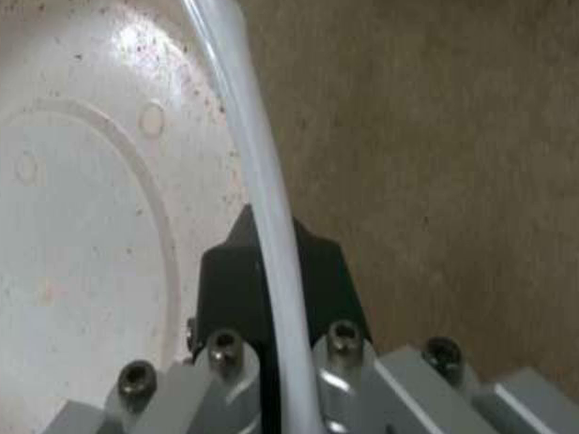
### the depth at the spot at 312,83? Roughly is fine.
About 74 centimeters

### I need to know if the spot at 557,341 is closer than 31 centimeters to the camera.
No

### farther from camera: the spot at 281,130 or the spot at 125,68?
The spot at 281,130

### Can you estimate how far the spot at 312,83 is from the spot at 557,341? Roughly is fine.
About 42 centimeters

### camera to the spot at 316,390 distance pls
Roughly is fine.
About 10 centimeters

